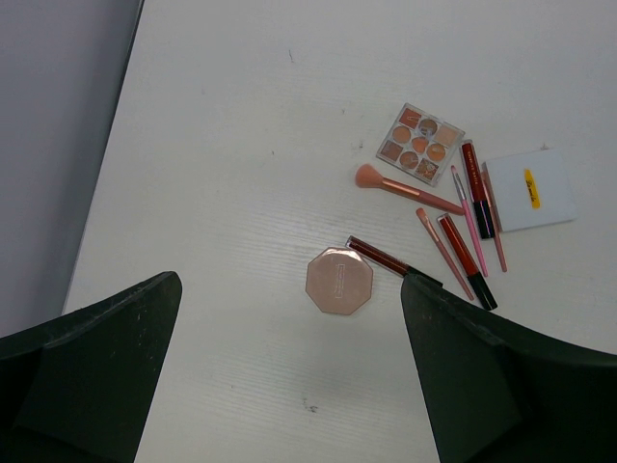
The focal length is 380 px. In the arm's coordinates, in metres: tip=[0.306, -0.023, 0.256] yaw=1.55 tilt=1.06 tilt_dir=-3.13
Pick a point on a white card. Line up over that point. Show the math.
White card: at (528, 189)
Spot straight below the gripper: (312, 294)
Error right in the picture ≈ 0.215 m
Error up in the picture ≈ 0.102 m
Picture right, in the arm's axes = (cos(yaw), sin(yaw)) = (cos(1.55), sin(1.55)) = (0.021, 1.000)
Picture up, in the arm's axes = (-sin(yaw), cos(yaw)) = (-1.000, 0.021)
Move = error right × picture right + error up × picture up = 0.215 × (0.021, 1.000) + 0.102 × (-1.000, 0.021) = (-0.097, 0.217) m
New position = tip + move = (0.306, -0.023) + (-0.097, 0.217) = (0.209, 0.194) m
Distance to move = √((-0.097)² + 0.217²) = 0.238 m
Already lined up (within 0.02 m)? 0.238 ≥ 0.02, so no
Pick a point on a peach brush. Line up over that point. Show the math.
Peach brush: at (405, 189)
Spot straight below the gripper: (312, 294)
Error right in the picture ≈ 0.094 m
Error up in the picture ≈ 0.107 m
Picture right, in the arm's axes = (cos(yaw), sin(yaw)) = (cos(1.55), sin(1.55)) = (0.021, 1.000)
Picture up, in the arm's axes = (-sin(yaw), cos(yaw)) = (-1.000, 0.021)
Move = error right × picture right + error up × picture up = 0.094 × (0.021, 1.000) + 0.107 × (-1.000, 0.021) = (-0.105, 0.096) m
New position = tip + move = (0.306, -0.023) + (-0.105, 0.096) = (0.201, 0.073) m
Distance to move = √((-0.105)² + 0.096²) = 0.142 m
Already lined up (within 0.02 m)? 0.142 ≥ 0.02, so no
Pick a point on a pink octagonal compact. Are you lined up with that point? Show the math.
Pink octagonal compact: at (338, 281)
Spot straight below the gripper: (312, 294)
Error right in the picture ≈ 0.025 m
Error up in the picture ≈ 0.013 m
Picture right, in the arm's axes = (cos(yaw), sin(yaw)) = (cos(1.55), sin(1.55)) = (0.021, 1.000)
Picture up, in the arm's axes = (-sin(yaw), cos(yaw)) = (-1.000, 0.021)
Move = error right × picture right + error up × picture up = 0.025 × (0.021, 1.000) + 0.013 × (-1.000, 0.021) = (-0.012, 0.025) m
New position = tip + move = (0.306, -0.023) + (-0.012, 0.025) = (0.294, 0.002) m
Distance to move = √((-0.012)² + 0.025²) = 0.028 m
Lined up (within 0.02 m)? 0.028 ≥ 0.02, so no
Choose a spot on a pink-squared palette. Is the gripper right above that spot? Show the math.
Pink-squared palette: at (419, 143)
Spot straight below the gripper: (312, 294)
Error right in the picture ≈ 0.112 m
Error up in the picture ≈ 0.156 m
Picture right, in the arm's axes = (cos(yaw), sin(yaw)) = (cos(1.55), sin(1.55)) = (0.021, 1.000)
Picture up, in the arm's axes = (-sin(yaw), cos(yaw)) = (-1.000, 0.021)
Move = error right × picture right + error up × picture up = 0.112 × (0.021, 1.000) + 0.156 × (-1.000, 0.021) = (-0.154, 0.115) m
New position = tip + move = (0.306, -0.023) + (-0.154, 0.115) = (0.152, 0.092) m
Distance to move = √((-0.154)² + 0.115²) = 0.192 m
Lined up (within 0.02 m)? 0.192 ≥ 0.02, so no
